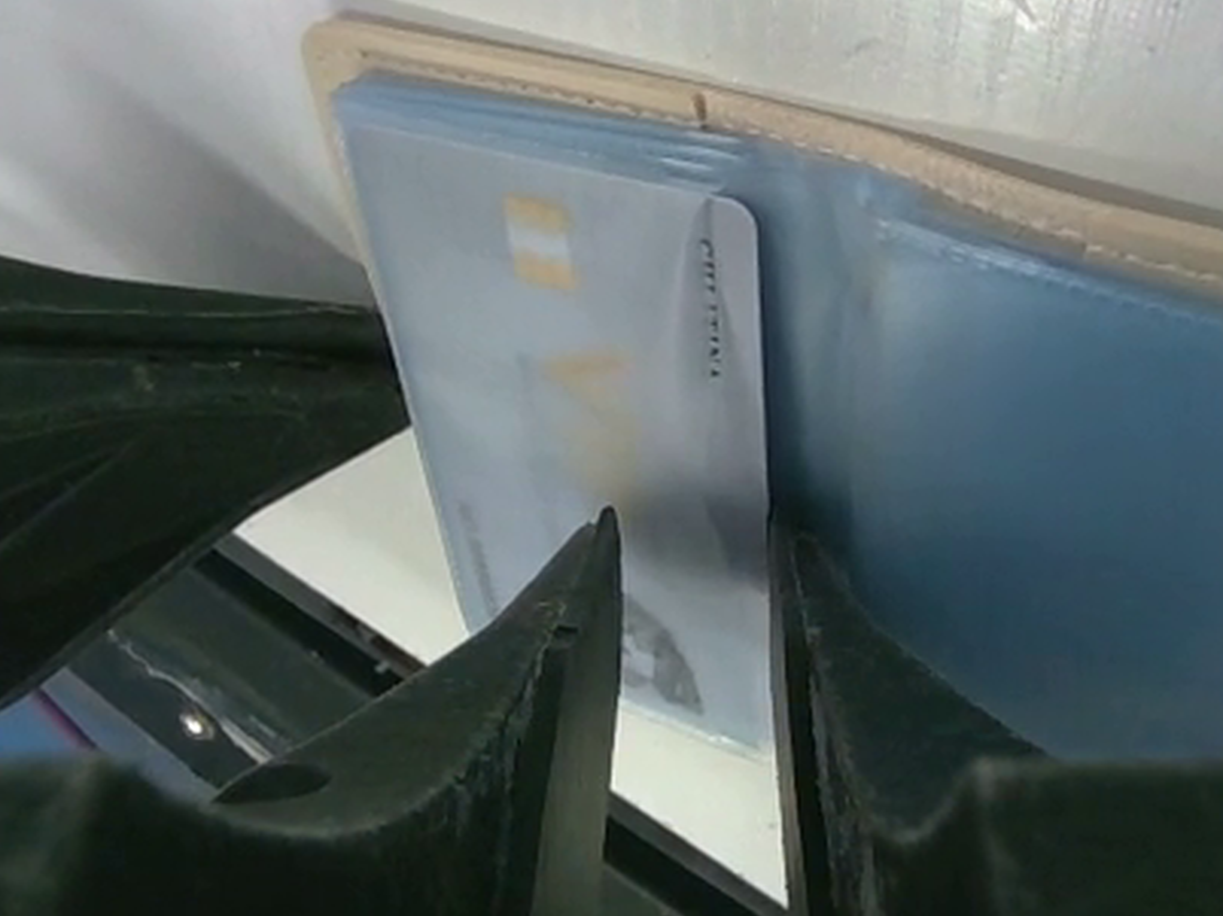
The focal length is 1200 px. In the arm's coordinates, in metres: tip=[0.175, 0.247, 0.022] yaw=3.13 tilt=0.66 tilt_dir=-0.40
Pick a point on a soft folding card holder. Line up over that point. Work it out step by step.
Soft folding card holder: pixel (1191, 485)
Going straight down, the gripper lands at: (700, 544)
Error right in the picture ≈ 0.054 m
Error up in the picture ≈ 0.034 m
Picture right, in the arm's axes = (cos(yaw), sin(yaw)) = (cos(3.13), sin(3.13)) = (-1.000, 0.012)
Picture up, in the arm's axes = (-sin(yaw), cos(yaw)) = (-0.012, -1.000)
Move = error right × picture right + error up × picture up = 0.054 × (-1.000, 0.012) + 0.034 × (-0.012, -1.000) = (-0.054, -0.033) m
Goal = tip + move = (0.175, 0.247) + (-0.054, -0.033) = (0.121, 0.214) m
Distance to move = √((-0.054)² + (-0.033)²) = 0.063 m
Lined up to begin with (within 0.02 m)? 0.063 ≥ 0.02, so no
